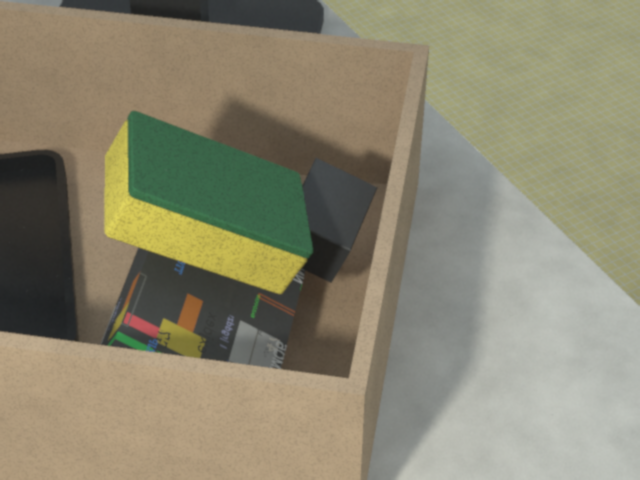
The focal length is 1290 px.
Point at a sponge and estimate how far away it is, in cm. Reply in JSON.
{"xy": [205, 204], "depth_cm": 70.0}
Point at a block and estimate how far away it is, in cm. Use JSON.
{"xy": [333, 216], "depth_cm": 78.1}
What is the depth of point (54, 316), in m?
0.826
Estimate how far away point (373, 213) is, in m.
0.903
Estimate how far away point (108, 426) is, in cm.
68.8
